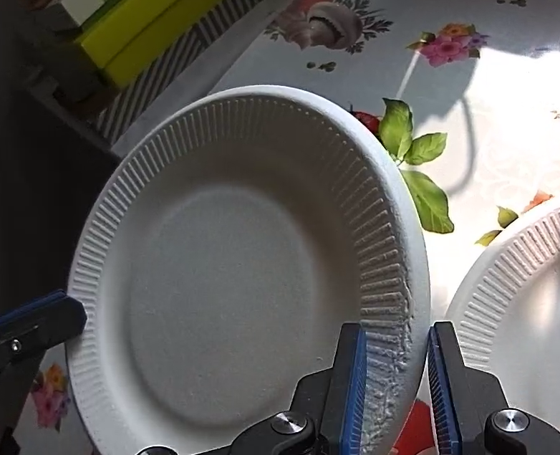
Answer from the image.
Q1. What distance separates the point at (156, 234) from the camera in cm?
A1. 20.3 cm

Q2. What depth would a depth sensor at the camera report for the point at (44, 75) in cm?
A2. 80.6 cm

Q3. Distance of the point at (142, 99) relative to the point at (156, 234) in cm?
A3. 29.1 cm

